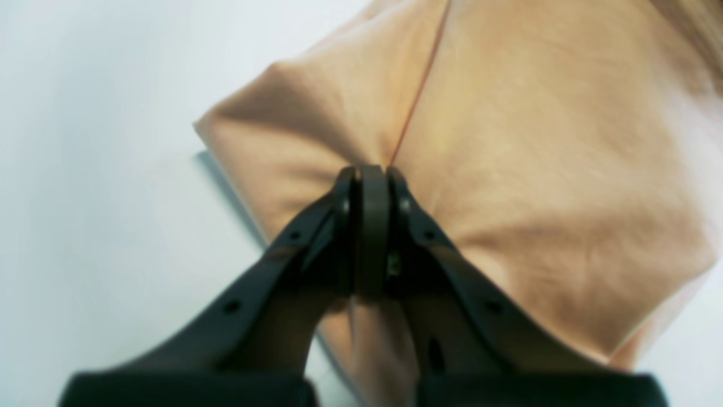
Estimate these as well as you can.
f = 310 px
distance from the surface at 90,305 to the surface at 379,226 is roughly 5.0 in
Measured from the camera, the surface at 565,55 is 5.9 in away.
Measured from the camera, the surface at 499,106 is 5.6 in away.
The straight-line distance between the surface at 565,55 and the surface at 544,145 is 2.0 in.
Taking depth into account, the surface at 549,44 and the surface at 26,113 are 10.0 in apart.
